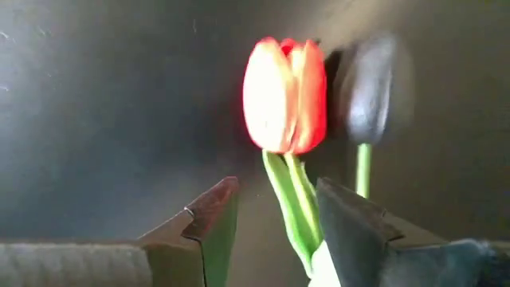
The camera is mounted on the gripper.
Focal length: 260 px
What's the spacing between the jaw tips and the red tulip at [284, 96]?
~1.6 in
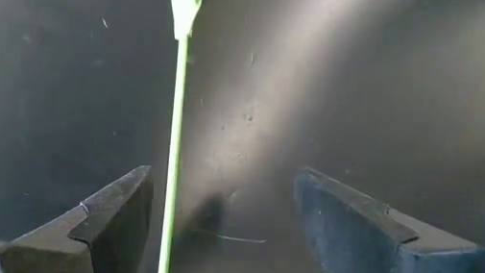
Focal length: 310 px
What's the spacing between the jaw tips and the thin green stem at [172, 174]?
~1.8 in
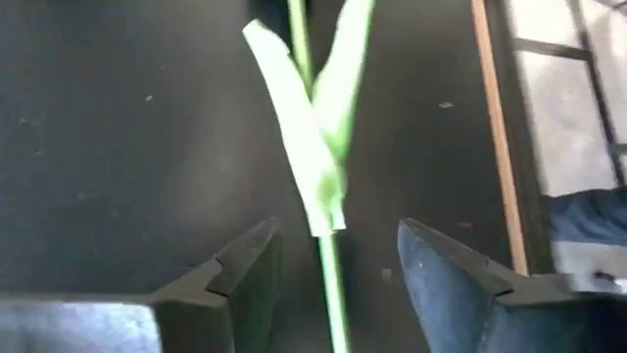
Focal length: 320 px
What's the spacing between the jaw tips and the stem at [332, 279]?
~0.9 in
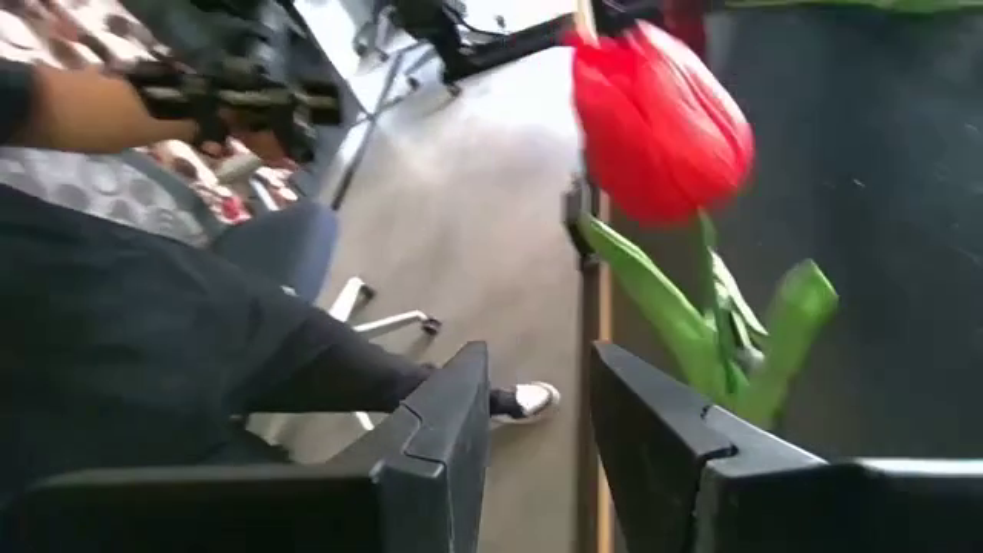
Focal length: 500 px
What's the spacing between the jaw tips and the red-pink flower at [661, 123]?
~2.1 in
